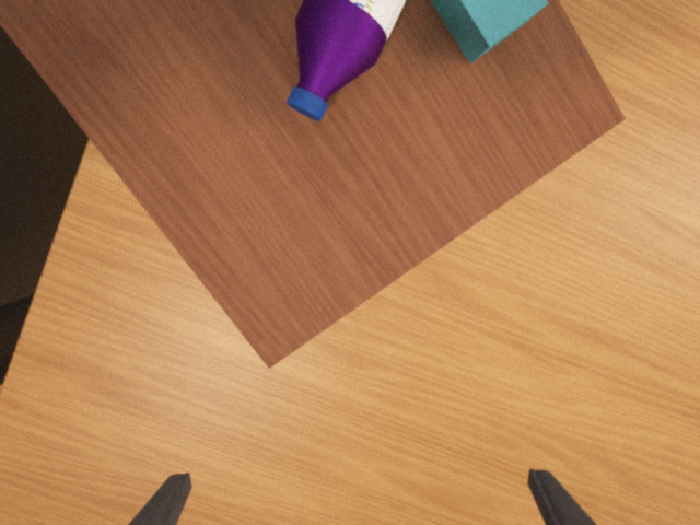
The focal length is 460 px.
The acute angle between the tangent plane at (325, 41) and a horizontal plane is 31 deg.
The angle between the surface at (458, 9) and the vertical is 1 deg.
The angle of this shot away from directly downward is 9 deg.
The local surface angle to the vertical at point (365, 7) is 70 deg.
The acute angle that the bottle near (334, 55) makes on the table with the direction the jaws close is 63 deg.
